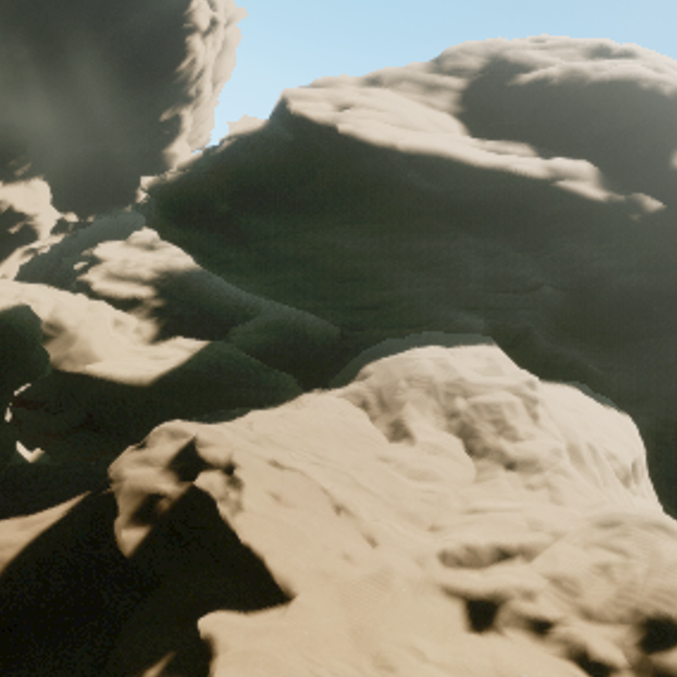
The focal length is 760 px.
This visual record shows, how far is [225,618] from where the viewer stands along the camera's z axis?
10.7 meters

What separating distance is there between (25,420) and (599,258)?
102 ft

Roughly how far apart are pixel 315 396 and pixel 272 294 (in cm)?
1525

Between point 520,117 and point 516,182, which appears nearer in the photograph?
point 516,182

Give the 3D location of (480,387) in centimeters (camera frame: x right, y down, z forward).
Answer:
(327, 97, 1773)

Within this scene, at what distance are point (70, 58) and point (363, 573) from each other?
48.9 m

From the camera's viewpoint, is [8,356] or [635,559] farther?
[8,356]

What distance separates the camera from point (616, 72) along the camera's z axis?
102 ft

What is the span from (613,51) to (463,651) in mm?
32338

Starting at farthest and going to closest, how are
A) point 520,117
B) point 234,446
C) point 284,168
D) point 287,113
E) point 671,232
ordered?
point 520,117
point 671,232
point 287,113
point 284,168
point 234,446

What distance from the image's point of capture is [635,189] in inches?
1134

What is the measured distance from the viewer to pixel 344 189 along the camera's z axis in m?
25.4

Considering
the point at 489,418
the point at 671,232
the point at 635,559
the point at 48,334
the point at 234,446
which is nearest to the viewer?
the point at 635,559

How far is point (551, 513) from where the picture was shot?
13569 millimetres

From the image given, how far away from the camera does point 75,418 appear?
4287 cm

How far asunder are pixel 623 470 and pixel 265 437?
9.14m

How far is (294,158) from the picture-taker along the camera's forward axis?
25.1m

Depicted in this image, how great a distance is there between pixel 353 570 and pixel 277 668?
90.1 inches

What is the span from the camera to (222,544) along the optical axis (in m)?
12.6

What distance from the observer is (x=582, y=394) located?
2144cm

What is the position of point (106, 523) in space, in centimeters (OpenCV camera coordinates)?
(-374, 285, 1327)

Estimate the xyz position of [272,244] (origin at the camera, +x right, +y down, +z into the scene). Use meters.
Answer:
(-2.41, -3.72, 28.60)

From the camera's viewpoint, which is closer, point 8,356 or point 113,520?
point 113,520
